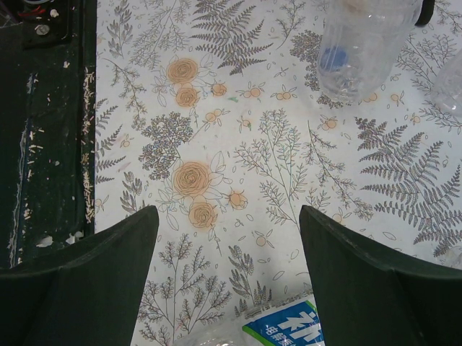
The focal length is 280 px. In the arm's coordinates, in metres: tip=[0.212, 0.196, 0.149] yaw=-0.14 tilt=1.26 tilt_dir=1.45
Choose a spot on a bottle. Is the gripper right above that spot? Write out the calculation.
Bottle: pixel (366, 32)
Spot straight below the gripper: (240, 249)
Offset right in the image: about 0.120 m
Offset up in the image: about 0.176 m
Image right, in the arm's axes = (cos(yaw), sin(yaw)) = (cos(-0.14), sin(-0.14)) = (0.990, -0.140)
Image up, in the arm's axes = (-sin(yaw), cos(yaw)) = (0.140, 0.990)
Move = offset right * image right + offset up * image up = 0.120 * (0.990, -0.140) + 0.176 * (0.140, 0.990) = (0.143, 0.157) m
Target = tip + move = (0.212, 0.196) + (0.143, 0.157) = (0.355, 0.353) m
Distance to move = sqrt(0.143^2 + 0.157^2) = 0.212 m
Lined up (within 0.02 m)? 0.212 >= 0.02, so no
